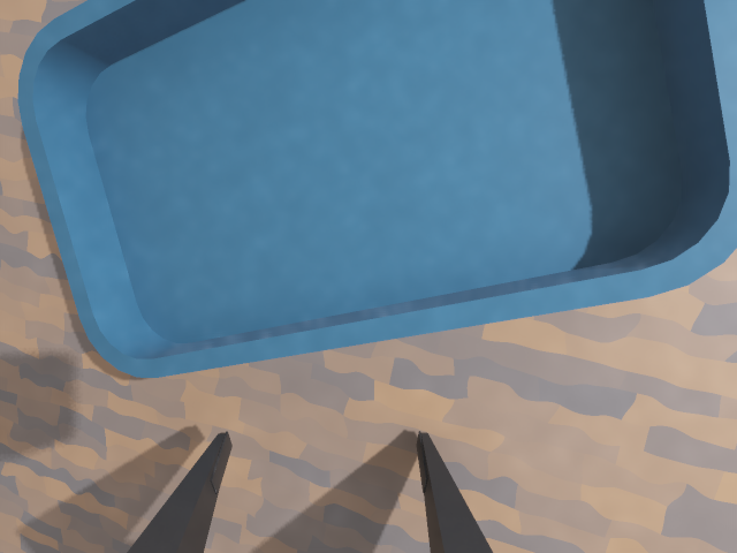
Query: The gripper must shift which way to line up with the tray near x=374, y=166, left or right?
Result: right
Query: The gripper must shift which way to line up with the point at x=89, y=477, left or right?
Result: left
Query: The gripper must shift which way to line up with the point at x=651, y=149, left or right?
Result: right
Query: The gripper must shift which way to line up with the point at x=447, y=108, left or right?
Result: right
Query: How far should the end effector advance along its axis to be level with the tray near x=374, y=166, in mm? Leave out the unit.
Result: 44
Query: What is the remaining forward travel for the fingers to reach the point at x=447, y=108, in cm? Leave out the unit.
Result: 4.6
